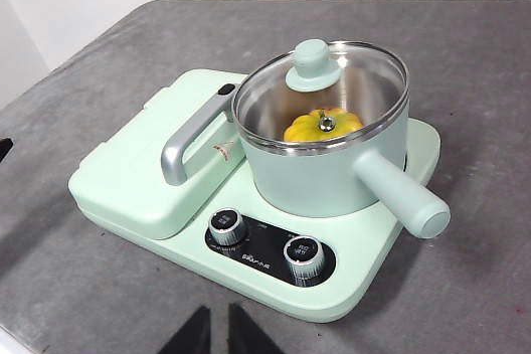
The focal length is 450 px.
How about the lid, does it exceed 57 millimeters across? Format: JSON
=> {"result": true}
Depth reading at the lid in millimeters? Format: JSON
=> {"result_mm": 387}
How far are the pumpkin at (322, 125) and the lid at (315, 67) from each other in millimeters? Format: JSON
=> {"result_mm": 53}
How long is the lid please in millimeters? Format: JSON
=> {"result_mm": 156}
